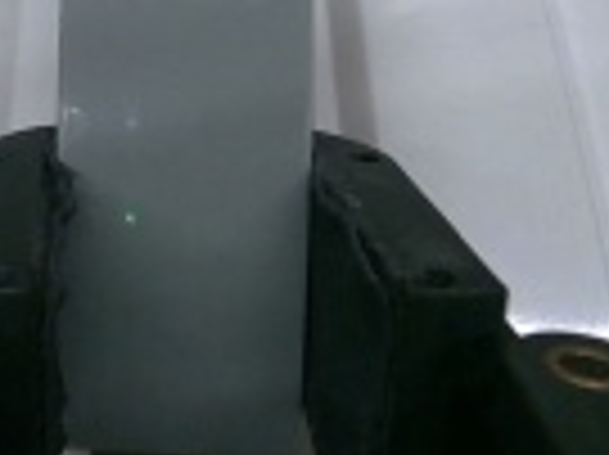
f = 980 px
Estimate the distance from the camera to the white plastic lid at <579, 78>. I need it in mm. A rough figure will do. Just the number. 157
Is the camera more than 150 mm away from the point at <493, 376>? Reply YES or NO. NO
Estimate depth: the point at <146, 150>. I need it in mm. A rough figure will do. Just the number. 96
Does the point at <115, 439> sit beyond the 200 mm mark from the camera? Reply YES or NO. NO
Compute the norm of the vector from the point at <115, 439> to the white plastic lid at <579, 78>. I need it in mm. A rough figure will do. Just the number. 94
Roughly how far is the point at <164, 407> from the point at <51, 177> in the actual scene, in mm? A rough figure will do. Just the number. 25
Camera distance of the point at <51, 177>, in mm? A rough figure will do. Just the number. 95
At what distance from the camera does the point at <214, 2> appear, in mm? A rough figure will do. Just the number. 97
